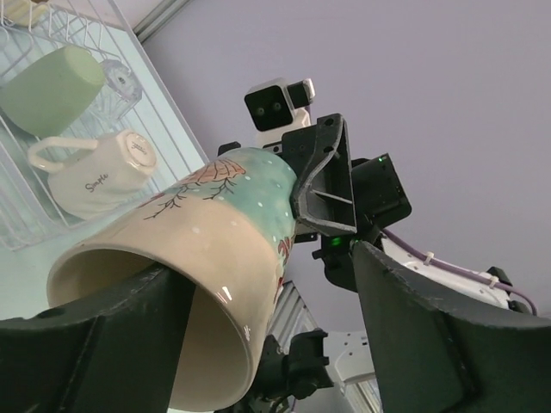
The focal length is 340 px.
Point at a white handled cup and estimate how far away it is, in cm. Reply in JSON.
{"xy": [90, 172], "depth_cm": 38.4}
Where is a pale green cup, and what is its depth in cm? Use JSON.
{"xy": [52, 86], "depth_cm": 37.7}
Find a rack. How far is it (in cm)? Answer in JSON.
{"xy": [21, 215], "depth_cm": 37.9}
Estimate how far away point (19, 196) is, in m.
0.385
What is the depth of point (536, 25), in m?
0.608
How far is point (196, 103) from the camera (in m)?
0.832
